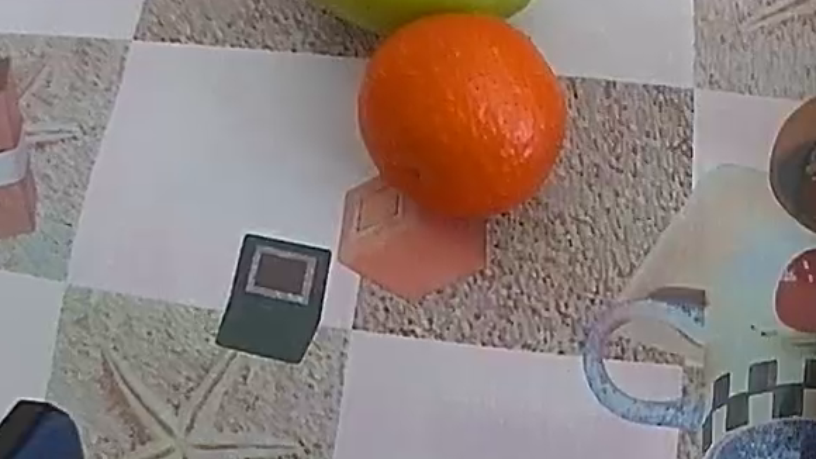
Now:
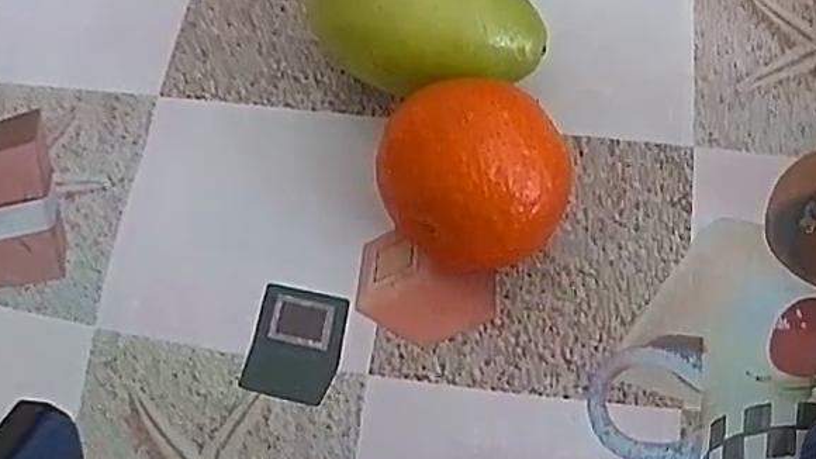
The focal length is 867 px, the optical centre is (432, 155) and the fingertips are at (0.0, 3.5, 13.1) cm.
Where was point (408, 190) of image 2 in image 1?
[392, 132]
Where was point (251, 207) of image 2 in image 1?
[227, 154]
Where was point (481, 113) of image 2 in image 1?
[469, 50]
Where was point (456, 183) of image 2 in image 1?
[443, 124]
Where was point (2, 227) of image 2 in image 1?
out of view
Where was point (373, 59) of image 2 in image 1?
out of view
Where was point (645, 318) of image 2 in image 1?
[643, 269]
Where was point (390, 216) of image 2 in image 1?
[373, 160]
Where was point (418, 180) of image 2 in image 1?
[402, 121]
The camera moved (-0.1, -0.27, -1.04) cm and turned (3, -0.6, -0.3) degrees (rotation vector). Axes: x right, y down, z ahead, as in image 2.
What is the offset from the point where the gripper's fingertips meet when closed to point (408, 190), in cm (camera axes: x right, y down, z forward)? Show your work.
Same point in image 1: (392, 132)
Lens distortion: small
Without the rotation = (392, 132) rotated by (-3, 0.6, 0.3) degrees = (401, 177)
Shift in y = 177 − 190 = -13 px
Pixels from centre = 177 − 155 = 22 px
Depth = (focal length × move down − pixels from centre × move ahead) ÷ shift = (867 × (-0.27) − 22 × (-1.04)) ÷ (-13) = (-234.09 − (-22.88)) ÷ (-13) = -211.21 ÷ (-13) = 16.2 cm
Right of the camera = (x − centre x) × depth ÷ focal length = (408 − 432) × 16.2 ÷ 867 = -0.4 cm
Down from the camera = (y − centre y) × depth ÷ focal length = (190 − 155) × 16.2 ÷ 867 = 0.7 cm
From the fingertips = (right, down, depth) − fingertips = (-0.4, 0.7, 16.2) − (0.0, 3.5, 13.1) = (-0.4, -2.8, 3.1) cm
Is that point where the fingertips would close? no
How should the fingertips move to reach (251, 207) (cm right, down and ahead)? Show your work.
Same point in image 1: (227, 154)
Lens distortion: small
Without the rotation = (227, 154) rotated by (-3, 0.6, 0.3) degrees = (236, 198)
Shift in x = 236 − 251 = -15 px
Pixels from centre = 236 − 432 = -196 px
Depth = (focal length × move right − pixels from centre × move ahead) ÷ shift = (867 × (-0.1) − (-196) × (-1.04)) ÷ (-15) = (-86.7 − 203.84) ÷ (-15) = -290.54 ÷ (-15) = 19.4 cm
Right of the camera = (x − centre x) × depth ÷ focal length = (251 − 432) × 19.4 ÷ 867 = -4.1 cm
Down from the camera = (y − centre y) × depth ÷ focal length = (207 − 155) × 19.4 ÷ 867 = 1.2 cm
From the fingertips = (right, down, depth) − fingertips = (-4.1, 1.2, 19.4) − (0.0, 3.5, 13.1) = (-4.1, -2.3, 6.3) cm
Is that point where the fingertips would close? no
